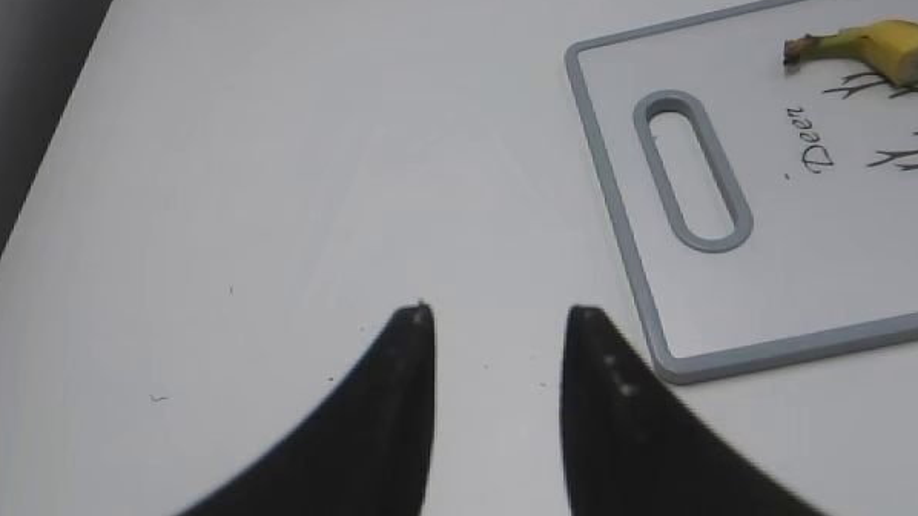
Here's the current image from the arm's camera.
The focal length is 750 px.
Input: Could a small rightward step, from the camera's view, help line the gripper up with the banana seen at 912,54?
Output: yes
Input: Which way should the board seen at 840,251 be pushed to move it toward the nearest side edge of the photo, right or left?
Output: right
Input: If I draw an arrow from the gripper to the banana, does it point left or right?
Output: right
